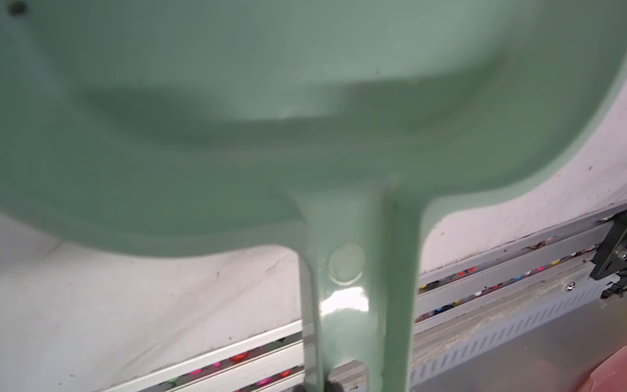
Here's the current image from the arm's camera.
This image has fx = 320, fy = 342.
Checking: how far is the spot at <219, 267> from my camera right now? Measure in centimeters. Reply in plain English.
Along the camera's viewing axis, the spot at <219, 267> is 13 cm out.
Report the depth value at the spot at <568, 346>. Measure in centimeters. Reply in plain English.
The spot at <568, 346> has a depth from the camera of 39 cm.
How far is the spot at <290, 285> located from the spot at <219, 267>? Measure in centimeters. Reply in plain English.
Measured in 3D, the distance from the spot at <290, 285> to the spot at <219, 267> is 4 cm.
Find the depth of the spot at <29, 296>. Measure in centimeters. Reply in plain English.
In camera coordinates, the spot at <29, 296> has a depth of 11 cm.
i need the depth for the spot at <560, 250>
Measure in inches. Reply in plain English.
Measured from the camera, the spot at <560, 250> is 10 in away.
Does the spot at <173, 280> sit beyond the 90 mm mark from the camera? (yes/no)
Yes
